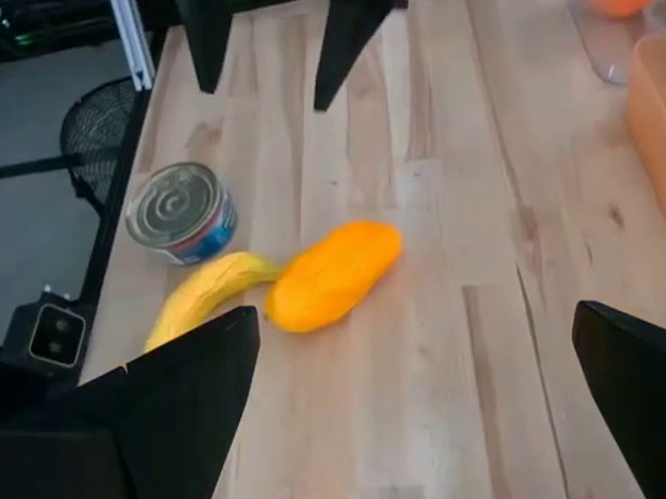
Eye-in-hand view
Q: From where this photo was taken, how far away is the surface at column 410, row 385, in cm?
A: approximately 33.1 centimeters
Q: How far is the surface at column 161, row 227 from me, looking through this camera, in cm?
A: approximately 41.0 centimeters
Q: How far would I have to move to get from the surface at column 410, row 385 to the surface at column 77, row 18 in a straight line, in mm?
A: approximately 661 millimeters
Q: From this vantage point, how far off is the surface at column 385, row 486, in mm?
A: approximately 305 millimeters
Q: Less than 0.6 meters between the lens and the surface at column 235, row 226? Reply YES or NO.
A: YES
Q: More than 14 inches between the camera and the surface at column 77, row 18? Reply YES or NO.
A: YES
